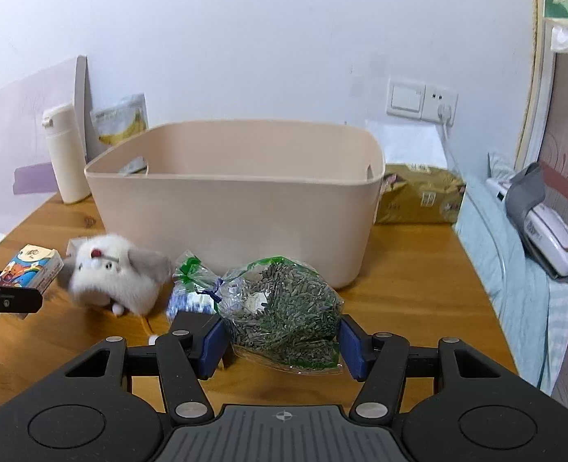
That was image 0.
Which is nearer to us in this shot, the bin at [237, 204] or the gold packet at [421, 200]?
the bin
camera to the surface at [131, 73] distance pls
about 65 cm
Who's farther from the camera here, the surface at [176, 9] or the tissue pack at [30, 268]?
the surface at [176, 9]
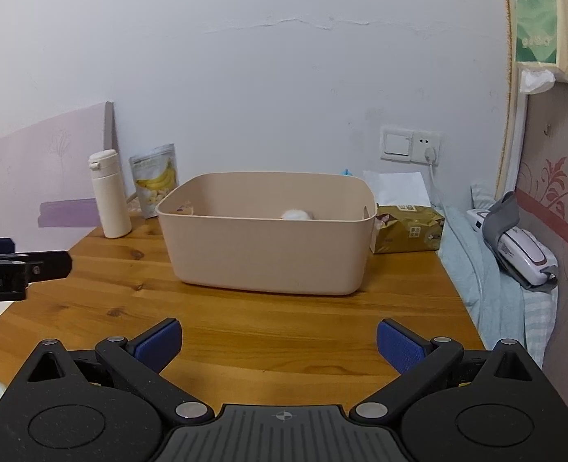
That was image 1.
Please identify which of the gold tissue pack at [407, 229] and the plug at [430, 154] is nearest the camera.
the gold tissue pack
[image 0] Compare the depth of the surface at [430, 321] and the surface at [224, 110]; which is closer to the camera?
the surface at [430, 321]
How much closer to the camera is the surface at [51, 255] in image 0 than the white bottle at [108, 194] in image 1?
34 cm
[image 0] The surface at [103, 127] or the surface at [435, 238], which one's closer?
the surface at [435, 238]
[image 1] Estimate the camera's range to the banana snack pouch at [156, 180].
about 65 cm
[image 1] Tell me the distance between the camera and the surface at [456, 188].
about 80 cm
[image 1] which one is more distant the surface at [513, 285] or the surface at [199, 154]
the surface at [199, 154]
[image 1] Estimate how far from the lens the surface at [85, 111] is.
about 75 cm
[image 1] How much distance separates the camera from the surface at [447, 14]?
about 58 cm
